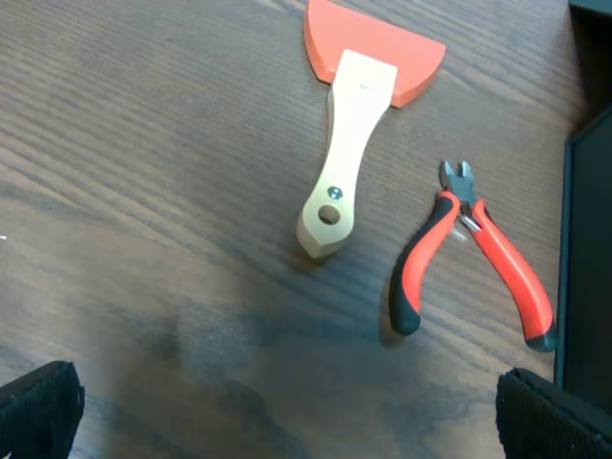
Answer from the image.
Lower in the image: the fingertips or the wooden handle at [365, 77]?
the fingertips

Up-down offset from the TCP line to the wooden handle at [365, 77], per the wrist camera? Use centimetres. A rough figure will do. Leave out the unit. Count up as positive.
+5

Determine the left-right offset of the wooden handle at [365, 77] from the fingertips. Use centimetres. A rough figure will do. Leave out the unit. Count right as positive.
+4

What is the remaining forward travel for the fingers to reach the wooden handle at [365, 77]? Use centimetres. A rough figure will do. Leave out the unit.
19

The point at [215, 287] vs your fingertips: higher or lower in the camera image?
higher

